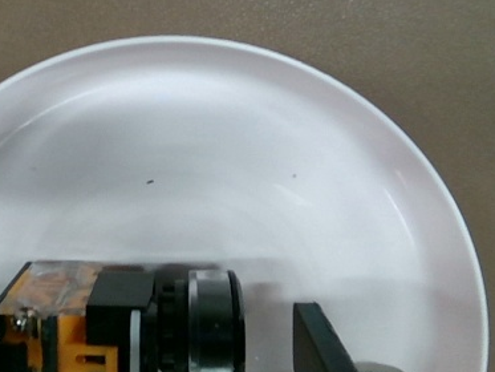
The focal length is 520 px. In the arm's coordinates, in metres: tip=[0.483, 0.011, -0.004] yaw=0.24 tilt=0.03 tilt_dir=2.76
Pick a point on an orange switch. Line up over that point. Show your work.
Orange switch: at (118, 338)
Where the gripper would land: (141, 314)
Offset right in the picture ~ -0.003 m
Offset up in the picture ~ 0.008 m (measured in the arm's xy plane; from this camera angle, the point appears below the landing spot)
Picture right, in the arm's axes = (cos(yaw), sin(yaw)) = (cos(0.24), sin(0.24)) = (0.971, 0.238)
Picture up, in the arm's axes = (-sin(yaw), cos(yaw)) = (-0.238, 0.971)
Move = offset right * picture right + offset up * picture up = -0.003 * (0.971, 0.238) + 0.008 * (-0.238, 0.971) = (-0.005, 0.007) m
Target = tip + move = (0.483, 0.011) + (-0.005, 0.007) = (0.478, 0.018) m
Length of the move = sqrt((-0.005)**2 + 0.007**2) = 0.009 m
Already lined up (within 0.02 m)? 0.009 < 0.02, so yes
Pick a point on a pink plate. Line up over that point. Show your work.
Pink plate: at (173, 137)
Where the gripper would land: (141, 314)
Offset right in the picture ~ 0.011 m
Offset up in the picture ~ 0.057 m
Picture right, in the arm's axes = (cos(yaw), sin(yaw)) = (cos(0.24), sin(0.24)) = (0.971, 0.238)
Picture up, in the arm's axes = (-sin(yaw), cos(yaw)) = (-0.238, 0.971)
Move = offset right * picture right + offset up * picture up = 0.011 * (0.971, 0.238) + 0.057 * (-0.238, 0.971) = (-0.003, 0.058) m
Target = tip + move = (0.483, 0.011) + (-0.003, 0.058) = (0.480, 0.069) m
Length of the move = sqrt((-0.003)**2 + 0.058**2) = 0.058 m
Already lined up (within 0.02 m)? 0.058 >= 0.02, so no
